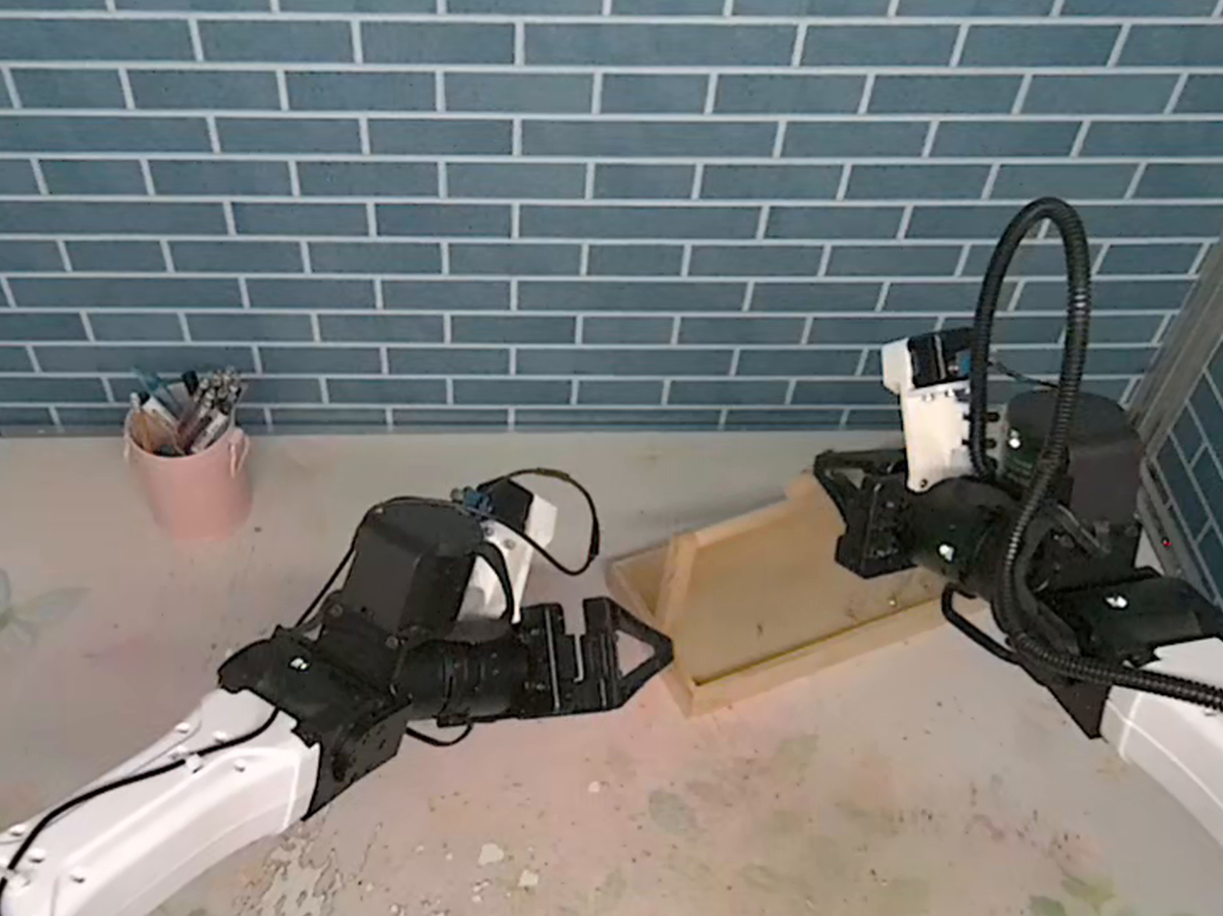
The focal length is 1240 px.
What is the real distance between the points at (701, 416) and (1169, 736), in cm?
75.7
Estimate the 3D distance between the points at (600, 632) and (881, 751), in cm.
41.2
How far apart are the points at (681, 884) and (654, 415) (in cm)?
50.3
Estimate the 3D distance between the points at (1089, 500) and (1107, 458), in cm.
2.3
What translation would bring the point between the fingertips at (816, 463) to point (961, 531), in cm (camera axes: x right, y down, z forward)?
5.1, 4.7, -12.5
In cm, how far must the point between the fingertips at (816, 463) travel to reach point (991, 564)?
17.0
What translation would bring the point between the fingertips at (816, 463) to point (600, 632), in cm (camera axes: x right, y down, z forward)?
-15.3, 10.5, -11.8
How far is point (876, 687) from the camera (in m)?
1.056
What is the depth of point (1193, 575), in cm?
119.1
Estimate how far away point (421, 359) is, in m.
1.205
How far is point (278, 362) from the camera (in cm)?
120.8
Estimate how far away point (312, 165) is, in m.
1.039
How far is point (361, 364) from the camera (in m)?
1.207
